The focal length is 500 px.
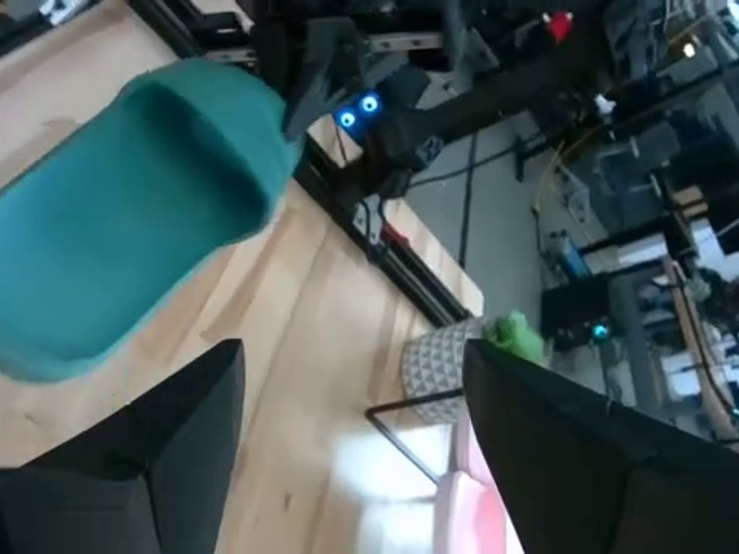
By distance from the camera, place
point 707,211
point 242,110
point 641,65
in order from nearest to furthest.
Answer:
point 242,110 < point 641,65 < point 707,211

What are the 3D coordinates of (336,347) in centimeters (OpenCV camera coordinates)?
(-4.3, 8.6, 62.1)

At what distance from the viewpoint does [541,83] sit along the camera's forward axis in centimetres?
56.6

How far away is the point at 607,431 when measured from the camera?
0.071m

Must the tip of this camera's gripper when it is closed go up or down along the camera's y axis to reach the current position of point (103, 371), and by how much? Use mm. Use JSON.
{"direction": "down", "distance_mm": 59}

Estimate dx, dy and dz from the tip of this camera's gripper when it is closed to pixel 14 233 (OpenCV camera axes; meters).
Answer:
(-0.146, -0.036, 0.082)

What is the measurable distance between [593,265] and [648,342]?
3.793 ft

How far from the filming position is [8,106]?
0.392m

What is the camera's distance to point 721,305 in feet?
12.013

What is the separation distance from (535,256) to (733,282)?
52.46 inches

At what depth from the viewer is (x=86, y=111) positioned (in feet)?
1.476

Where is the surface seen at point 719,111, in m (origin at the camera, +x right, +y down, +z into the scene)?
(2.934, -1.396, 4.513)

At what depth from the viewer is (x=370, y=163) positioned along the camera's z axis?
67.4 centimetres

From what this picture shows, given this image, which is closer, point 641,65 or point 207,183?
point 207,183

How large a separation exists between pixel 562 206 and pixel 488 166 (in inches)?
56.59

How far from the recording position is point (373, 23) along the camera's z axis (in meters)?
0.324

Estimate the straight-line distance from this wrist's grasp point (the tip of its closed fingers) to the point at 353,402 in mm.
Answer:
519

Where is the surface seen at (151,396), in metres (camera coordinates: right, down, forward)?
(-0.034, 0.019, 0.076)

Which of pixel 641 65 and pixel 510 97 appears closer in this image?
pixel 641 65

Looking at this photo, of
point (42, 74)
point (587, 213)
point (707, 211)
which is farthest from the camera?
point (587, 213)

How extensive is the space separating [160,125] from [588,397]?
248 mm

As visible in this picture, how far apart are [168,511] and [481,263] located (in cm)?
330.8

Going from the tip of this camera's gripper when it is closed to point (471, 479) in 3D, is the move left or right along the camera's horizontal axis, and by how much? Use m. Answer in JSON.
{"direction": "right", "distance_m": 0.087}

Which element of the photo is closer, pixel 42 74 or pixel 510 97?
pixel 42 74

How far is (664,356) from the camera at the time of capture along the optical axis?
11.153 feet

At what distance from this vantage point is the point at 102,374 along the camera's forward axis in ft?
1.260

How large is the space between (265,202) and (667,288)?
3.982 metres
